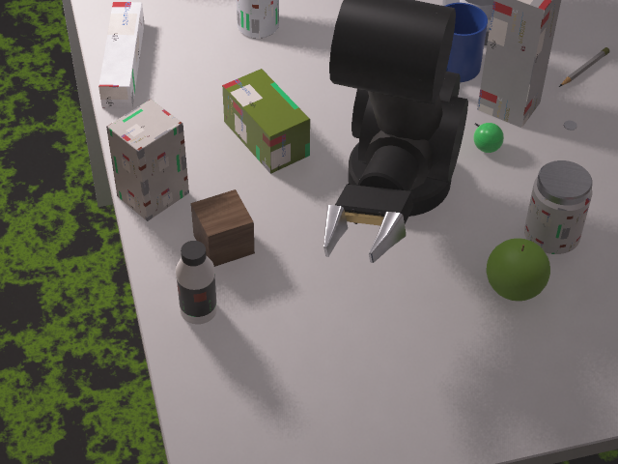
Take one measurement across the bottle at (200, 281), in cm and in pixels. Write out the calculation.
Actual size ~ 4.6 cm
Edge pixels: (177, 284), (214, 280)
Size in the image = sqrt((214 - 177)**2 + (284 - 280)**2) = 37 px
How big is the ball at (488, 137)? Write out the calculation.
Actual size ~ 4.0 cm
Edge pixels: (478, 148), (498, 127)
Size in the image = sqrt((498 - 478)**2 + (148 - 127)**2) = 29 px
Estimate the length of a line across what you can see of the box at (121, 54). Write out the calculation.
Actual size ~ 5.1 cm
Edge pixels: (104, 52), (139, 57)
Size in the image = sqrt((139 - 104)**2 + (57 - 52)**2) = 35 px
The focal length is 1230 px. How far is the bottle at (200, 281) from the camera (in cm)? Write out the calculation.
Depth = focal length * actual size / size in the image = 1230 * 4.6 / 37 = 152.9 cm
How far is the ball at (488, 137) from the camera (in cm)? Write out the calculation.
Depth = focal length * actual size / size in the image = 1230 * 4.0 / 29 = 169.7 cm
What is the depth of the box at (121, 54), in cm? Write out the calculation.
Depth = focal length * actual size / size in the image = 1230 * 5.1 / 35 = 179.2 cm
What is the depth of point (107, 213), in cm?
261.9
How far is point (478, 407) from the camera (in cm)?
148.2
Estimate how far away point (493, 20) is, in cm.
169.8
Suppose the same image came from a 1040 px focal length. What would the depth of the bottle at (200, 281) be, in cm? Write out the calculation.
Depth = focal length * actual size / size in the image = 1040 * 4.6 / 37 = 129.3 cm
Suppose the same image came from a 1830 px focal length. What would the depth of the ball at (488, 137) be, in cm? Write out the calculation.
Depth = focal length * actual size / size in the image = 1830 * 4.0 / 29 = 252.4 cm
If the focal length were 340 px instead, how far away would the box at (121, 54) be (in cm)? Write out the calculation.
Depth = focal length * actual size / size in the image = 340 * 5.1 / 35 = 49.5 cm
